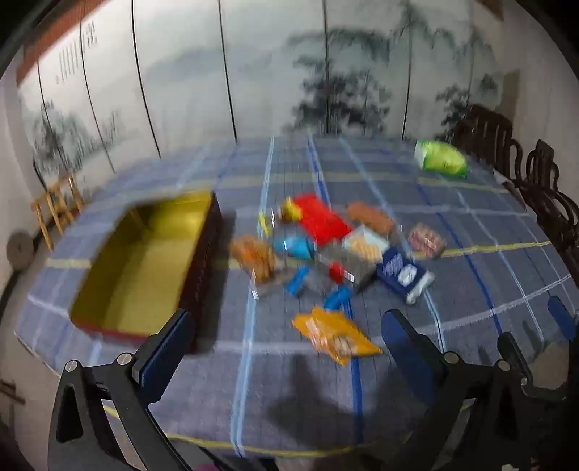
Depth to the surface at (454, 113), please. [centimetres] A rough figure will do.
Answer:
~94 centimetres.
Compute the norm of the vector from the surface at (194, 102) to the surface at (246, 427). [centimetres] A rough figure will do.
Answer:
~128 centimetres.
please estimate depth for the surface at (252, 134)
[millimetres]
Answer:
~1056 millimetres.
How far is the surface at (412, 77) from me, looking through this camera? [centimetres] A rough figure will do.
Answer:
~85 centimetres.
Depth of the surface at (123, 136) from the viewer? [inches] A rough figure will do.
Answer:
~39 inches.
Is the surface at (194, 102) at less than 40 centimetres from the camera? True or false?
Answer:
False.
